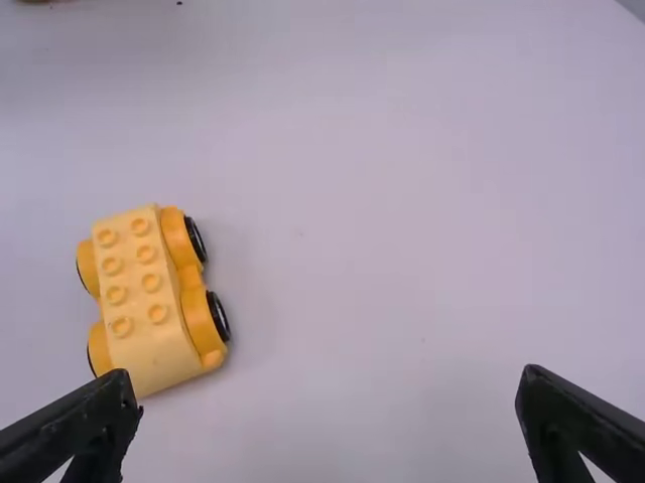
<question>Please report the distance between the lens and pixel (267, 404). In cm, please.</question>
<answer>About 19.3 centimeters from the camera.</answer>
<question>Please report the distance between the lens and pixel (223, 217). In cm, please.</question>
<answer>About 24.1 centimeters from the camera.</answer>
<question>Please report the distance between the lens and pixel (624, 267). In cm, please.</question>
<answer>About 22.6 centimeters from the camera.</answer>
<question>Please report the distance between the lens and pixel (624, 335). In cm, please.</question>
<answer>About 20.8 centimeters from the camera.</answer>
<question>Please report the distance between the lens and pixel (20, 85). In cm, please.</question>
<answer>About 29.5 centimeters from the camera.</answer>
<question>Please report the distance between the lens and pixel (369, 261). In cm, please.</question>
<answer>About 22.8 centimeters from the camera.</answer>
